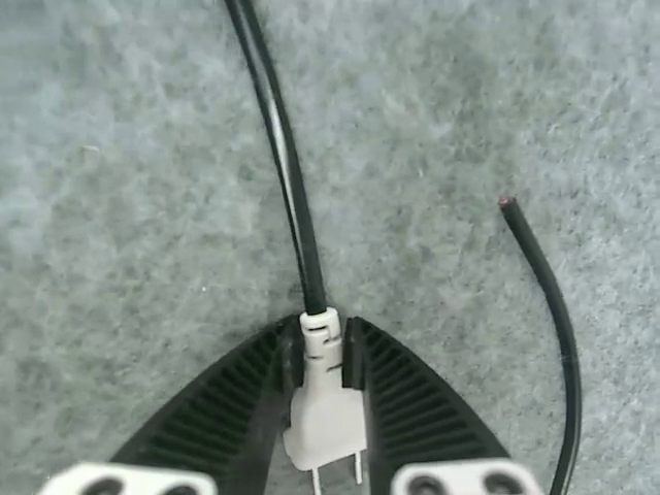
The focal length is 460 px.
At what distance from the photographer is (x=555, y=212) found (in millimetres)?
143

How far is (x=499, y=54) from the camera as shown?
12.0cm

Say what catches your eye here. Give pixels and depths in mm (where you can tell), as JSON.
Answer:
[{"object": "white two-prong plug", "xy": [323, 396], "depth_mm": 119}, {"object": "black cord", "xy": [277, 154]}]

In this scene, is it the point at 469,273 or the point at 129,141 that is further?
the point at 469,273

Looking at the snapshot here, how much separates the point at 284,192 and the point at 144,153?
30mm

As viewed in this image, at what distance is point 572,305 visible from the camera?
0.519ft

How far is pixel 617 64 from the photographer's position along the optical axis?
13.6cm

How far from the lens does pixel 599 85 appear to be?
135mm

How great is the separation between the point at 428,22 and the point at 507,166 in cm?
4.5

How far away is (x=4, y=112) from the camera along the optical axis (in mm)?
85

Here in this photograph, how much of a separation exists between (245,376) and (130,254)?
36 mm

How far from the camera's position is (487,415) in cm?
15.7

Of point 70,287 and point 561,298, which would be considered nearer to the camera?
point 70,287

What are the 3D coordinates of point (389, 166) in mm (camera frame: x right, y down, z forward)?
(12, -21, 117)

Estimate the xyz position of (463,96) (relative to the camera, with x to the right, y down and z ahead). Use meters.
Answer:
(0.031, -0.039, 0.120)

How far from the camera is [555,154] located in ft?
0.448

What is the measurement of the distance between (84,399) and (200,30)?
0.084 meters

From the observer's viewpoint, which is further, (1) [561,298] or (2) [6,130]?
(1) [561,298]
